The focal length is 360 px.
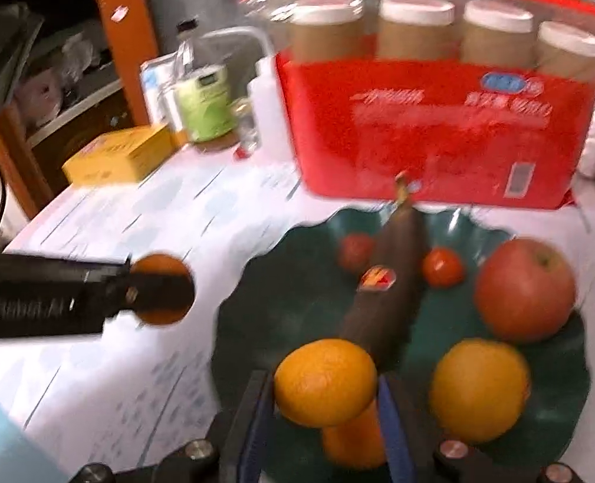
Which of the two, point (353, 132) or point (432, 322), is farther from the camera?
point (353, 132)

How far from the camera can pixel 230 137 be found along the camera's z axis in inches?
19.69

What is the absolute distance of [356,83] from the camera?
258mm

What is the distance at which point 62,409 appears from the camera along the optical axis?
8.50 inches

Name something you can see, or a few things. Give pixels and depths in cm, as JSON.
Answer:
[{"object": "dark overripe banana", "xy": [383, 288], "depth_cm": 20.8}, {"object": "red apple", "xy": [524, 288], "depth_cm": 17.3}, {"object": "dark green scalloped plate", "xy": [441, 318], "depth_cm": 22.4}, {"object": "smooth orange", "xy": [326, 383], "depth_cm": 10.4}]

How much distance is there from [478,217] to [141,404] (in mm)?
326

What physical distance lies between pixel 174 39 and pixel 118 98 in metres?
1.098

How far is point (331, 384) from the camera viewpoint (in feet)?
0.341

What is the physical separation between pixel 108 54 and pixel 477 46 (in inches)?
72.98

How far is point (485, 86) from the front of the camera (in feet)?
0.760

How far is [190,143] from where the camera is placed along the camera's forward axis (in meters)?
0.537

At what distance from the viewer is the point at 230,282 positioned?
29.3 cm

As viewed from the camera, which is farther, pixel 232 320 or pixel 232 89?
pixel 232 89

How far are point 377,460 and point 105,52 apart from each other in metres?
1.991

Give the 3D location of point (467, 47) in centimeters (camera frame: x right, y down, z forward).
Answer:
(12.7, -15.7, 22.9)

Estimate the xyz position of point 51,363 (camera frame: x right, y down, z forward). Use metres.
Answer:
(-0.223, 0.100, 0.253)

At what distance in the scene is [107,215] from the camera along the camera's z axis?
428mm

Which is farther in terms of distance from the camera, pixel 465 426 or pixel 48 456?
pixel 48 456
